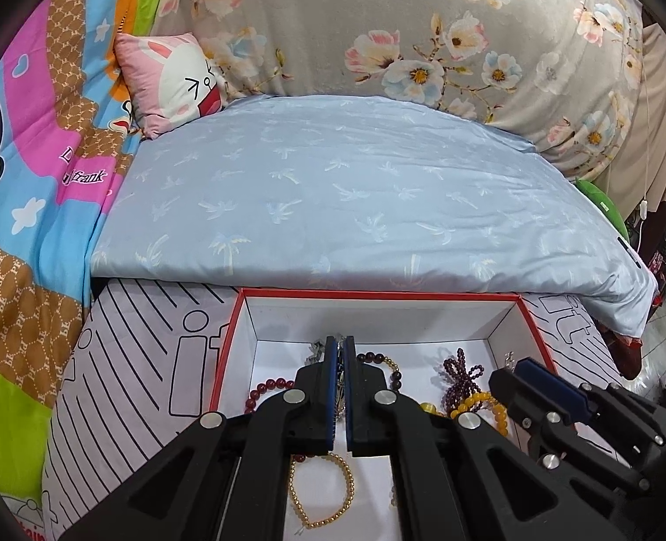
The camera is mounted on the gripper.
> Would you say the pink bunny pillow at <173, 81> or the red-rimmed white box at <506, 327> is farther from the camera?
The pink bunny pillow.
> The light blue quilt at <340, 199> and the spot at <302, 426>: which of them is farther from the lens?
The light blue quilt at <340, 199>.
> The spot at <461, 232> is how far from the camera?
About 30.0 cm.
